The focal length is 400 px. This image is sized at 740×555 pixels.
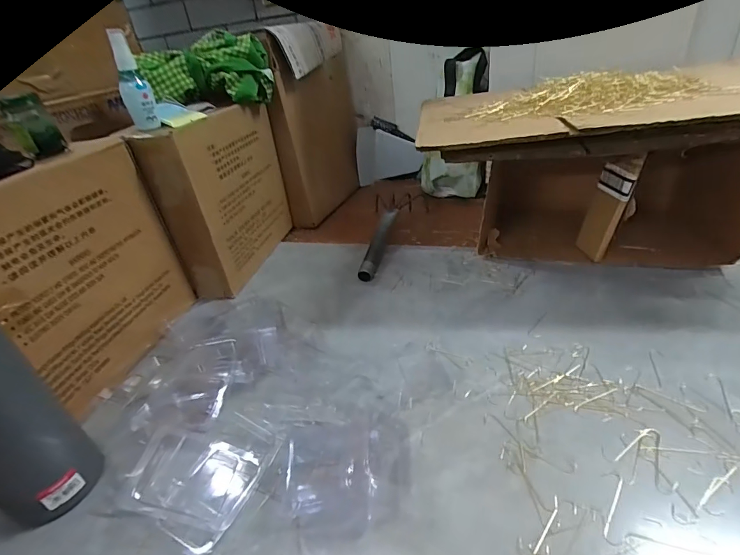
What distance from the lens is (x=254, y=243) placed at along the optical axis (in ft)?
2.43

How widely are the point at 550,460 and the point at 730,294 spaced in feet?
1.27

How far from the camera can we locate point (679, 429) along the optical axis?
15.06 inches

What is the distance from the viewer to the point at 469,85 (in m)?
0.87

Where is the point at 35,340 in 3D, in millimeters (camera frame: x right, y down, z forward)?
(-357, 68, 426)

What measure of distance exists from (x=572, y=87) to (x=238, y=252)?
0.57 m

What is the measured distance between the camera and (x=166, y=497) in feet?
1.22

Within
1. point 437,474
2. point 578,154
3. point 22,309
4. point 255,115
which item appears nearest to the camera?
point 437,474

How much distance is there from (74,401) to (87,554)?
0.18 m

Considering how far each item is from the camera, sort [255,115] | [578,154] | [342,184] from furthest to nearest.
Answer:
[342,184] > [255,115] > [578,154]

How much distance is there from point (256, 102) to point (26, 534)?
0.67 metres

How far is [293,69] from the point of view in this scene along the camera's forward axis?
74.9cm

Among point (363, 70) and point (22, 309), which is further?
point (363, 70)

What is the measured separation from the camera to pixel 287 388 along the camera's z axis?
483mm

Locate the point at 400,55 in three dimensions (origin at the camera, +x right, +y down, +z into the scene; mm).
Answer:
(74, -546, 982)

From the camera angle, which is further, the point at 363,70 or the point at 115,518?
the point at 363,70

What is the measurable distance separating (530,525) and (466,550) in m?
0.06

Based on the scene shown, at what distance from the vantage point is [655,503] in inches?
13.01

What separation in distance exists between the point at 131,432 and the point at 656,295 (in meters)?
0.69

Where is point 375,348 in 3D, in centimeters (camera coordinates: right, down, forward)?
(0.7, 9.3, 52.0)

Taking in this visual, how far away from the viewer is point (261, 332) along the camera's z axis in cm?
50.6

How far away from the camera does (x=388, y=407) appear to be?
1.455 feet

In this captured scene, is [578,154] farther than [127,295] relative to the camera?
No
